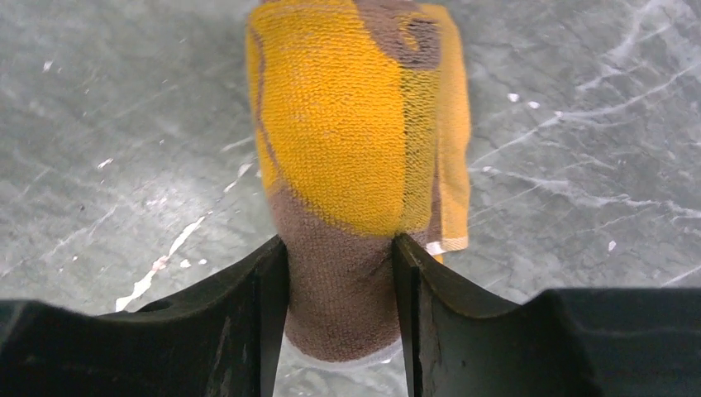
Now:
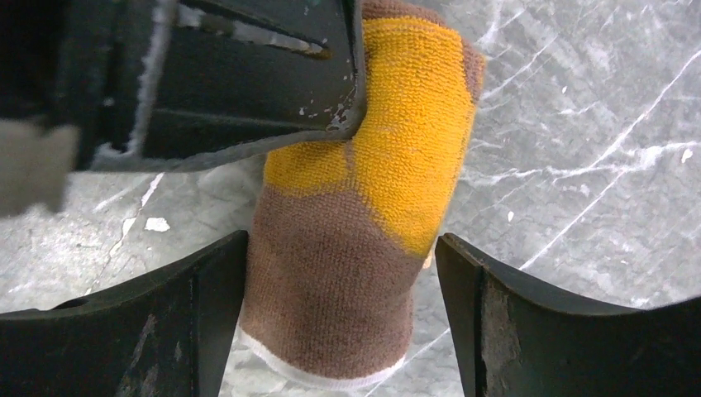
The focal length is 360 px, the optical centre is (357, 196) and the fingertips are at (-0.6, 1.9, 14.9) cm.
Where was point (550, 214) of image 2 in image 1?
[661, 255]
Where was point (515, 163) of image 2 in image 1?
[628, 189]
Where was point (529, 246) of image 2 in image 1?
[629, 284]
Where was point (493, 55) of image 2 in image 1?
[622, 70]
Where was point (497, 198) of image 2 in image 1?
[599, 223]
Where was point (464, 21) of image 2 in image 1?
[596, 30]
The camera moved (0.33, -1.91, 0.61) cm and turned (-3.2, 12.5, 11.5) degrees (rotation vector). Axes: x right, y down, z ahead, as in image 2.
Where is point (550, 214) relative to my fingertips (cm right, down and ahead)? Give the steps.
Same point in image 1: (661, 255)
Lens distortion: small
With the camera's turn undone = (661, 255) rotated by (3.2, -12.5, -11.5) degrees = (548, 182)
Parallax in y = 182 - 214 = -32 px
Pixels from centre = 182 - 196 = -14 px
Depth = (focal length * move down - pixels from centre * move ahead) / parallax = (360 * (-1.91) - (-14) * 0.61) / (-32) = (-687.6 - (-8.54)) / (-32) = -679.06 / (-32) = 21.2 cm
Right of the camera = (x - centre x) * depth / focal length = (550 - 357) * 21.2 / 360 = 11.4 cm
Down from the camera = (y - centre y) * depth / focal length = (214 - 196) * 21.2 / 360 = 1.1 cm
From the fingertips = (right, down, depth) - fingertips = (11.4, 1.1, 21.2) - (-0.6, 1.9, 14.9) = (12.0, -0.8, 6.3) cm
If I closed now, would that point be between the fingertips? no
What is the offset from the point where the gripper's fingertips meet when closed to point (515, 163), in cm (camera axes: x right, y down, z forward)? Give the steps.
Same point in image 1: (628, 189)
Lens distortion: small
With the camera's turn undone = (628, 189) rotated by (3.2, -12.5, -11.5) degrees = (515, 131)
Parallax in y = 131 - 163 = -32 px
Pixels from centre = 131 - 196 = -65 px
Depth = (focal length * move down - pixels from centre * move ahead) / parallax = (360 * (-1.91) - (-65) * 0.61) / (-32) = (-687.6 - (-39.65)) / (-32) = -647.95 / (-32) = 20.2 cm
Right of the camera = (x - centre x) * depth / focal length = (515 - 357) * 20.2 / 360 = 8.9 cm
Down from the camera = (y - centre y) * depth / focal length = (163 - 196) * 20.2 / 360 = -1.9 cm
From the fingertips = (right, down, depth) - fingertips = (8.9, -1.9, 20.2) - (-0.6, 1.9, 14.9) = (9.5, -3.8, 5.3) cm
If I closed now, would that point be between the fingertips? no
